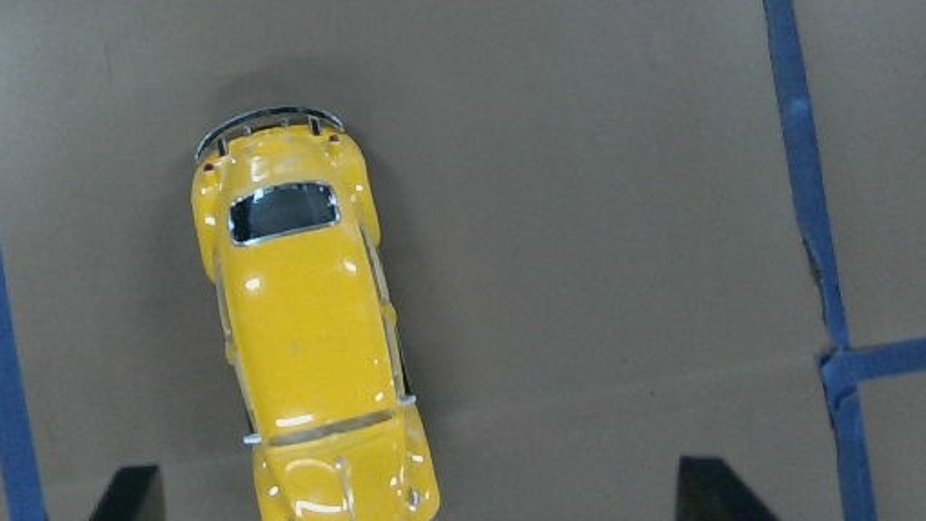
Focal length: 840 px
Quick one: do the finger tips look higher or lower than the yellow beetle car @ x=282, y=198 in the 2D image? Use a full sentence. The finger tips are lower in the 2D image.
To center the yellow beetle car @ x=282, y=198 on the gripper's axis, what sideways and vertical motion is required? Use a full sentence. The lateral and vertical move bringing the gripper in line with the yellow beetle car @ x=282, y=198 is 29 mm left and 47 mm up.
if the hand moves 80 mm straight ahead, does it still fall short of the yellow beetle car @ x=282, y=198 no
